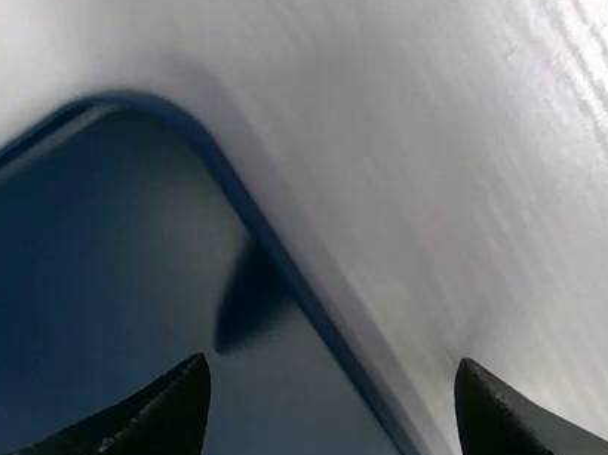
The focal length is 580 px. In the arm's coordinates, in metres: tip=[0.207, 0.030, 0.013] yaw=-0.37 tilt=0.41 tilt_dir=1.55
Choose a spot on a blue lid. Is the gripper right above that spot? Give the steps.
Blue lid: at (91, 261)
Going straight down, the gripper lands at: (333, 358)
Gap right in the image ≈ -0.062 m
Gap up in the image ≈ 0.025 m
Image right, in the arm's axes = (cos(yaw), sin(yaw)) = (cos(-0.37), sin(-0.37)) = (0.932, -0.362)
Image up, in the arm's axes = (-sin(yaw), cos(yaw)) = (0.362, 0.932)
Move = gap right · image right + gap up · image up = -0.062 · (0.932, -0.362) + 0.025 · (0.362, 0.932) = (-0.049, 0.046) m
Target = tip + move = (0.207, 0.030) + (-0.049, 0.046) = (0.158, 0.076) m
Distance to move = √((-0.049)² + 0.046²) = 0.067 m
Lined up (within 0.02 m)? 0.067 ≥ 0.02, so no
